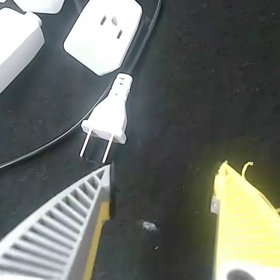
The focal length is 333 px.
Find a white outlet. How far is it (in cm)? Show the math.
Pixel: (103, 27)
Opposite edges: (81, 11), (131, 40)
Size in pixels = sqrt((131 - 81)**2 + (40 - 11)**2) = 58 px
True size ~ 3.2 cm
Depth = focal length * true size / size in pixels = 333 * 3.2 / 58 = 18.4 cm
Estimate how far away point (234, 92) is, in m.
0.195
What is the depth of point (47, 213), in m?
0.092
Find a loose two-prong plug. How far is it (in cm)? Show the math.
Pixel: (106, 117)
Opposite edges: (89, 116), (126, 119)
Size in pixels = sqrt((126 - 89)**2 + (119 - 116)**2) = 37 px
True size ~ 2.0 cm
Depth = focal length * true size / size in pixels = 333 * 2.0 / 37 = 18.0 cm
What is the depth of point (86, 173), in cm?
17.9
